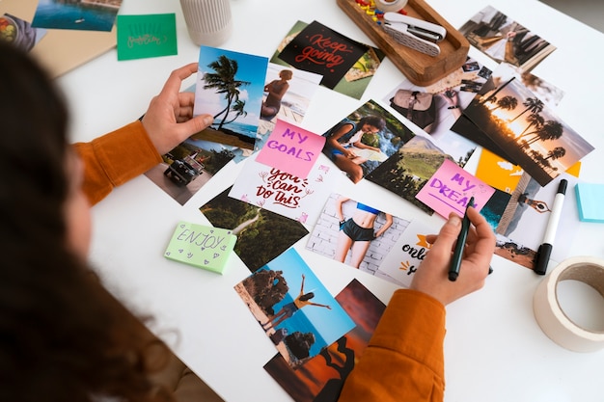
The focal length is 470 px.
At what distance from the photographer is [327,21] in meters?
1.02

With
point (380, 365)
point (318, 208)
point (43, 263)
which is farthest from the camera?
point (318, 208)

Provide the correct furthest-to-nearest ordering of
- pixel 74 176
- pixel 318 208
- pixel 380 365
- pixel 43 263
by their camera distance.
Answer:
pixel 318 208
pixel 380 365
pixel 74 176
pixel 43 263

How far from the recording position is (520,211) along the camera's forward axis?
79 cm

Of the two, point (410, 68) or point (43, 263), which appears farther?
point (410, 68)

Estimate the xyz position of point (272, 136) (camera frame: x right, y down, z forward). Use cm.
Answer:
(-5, -12, 88)

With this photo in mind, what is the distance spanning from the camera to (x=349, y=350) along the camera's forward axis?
2.28ft

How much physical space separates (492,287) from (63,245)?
611mm

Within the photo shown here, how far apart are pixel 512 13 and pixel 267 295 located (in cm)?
79

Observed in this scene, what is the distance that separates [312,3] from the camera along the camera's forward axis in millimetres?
1043

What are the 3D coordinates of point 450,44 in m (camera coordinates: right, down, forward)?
(0.30, -0.32, 0.95)

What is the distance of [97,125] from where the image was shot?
0.89 m

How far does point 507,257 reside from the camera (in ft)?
2.49

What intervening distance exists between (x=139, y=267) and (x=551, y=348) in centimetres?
64

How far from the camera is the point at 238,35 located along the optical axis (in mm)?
1000

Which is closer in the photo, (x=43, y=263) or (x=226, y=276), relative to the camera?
(x=43, y=263)

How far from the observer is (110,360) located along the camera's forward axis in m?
0.51

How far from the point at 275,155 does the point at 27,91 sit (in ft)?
1.61

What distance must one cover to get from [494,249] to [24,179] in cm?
67

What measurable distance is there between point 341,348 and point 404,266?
17 centimetres

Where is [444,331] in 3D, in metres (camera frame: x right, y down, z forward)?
(0.21, 0.19, 0.68)

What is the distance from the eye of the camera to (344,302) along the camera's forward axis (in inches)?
28.6

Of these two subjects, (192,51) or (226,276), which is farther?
(192,51)
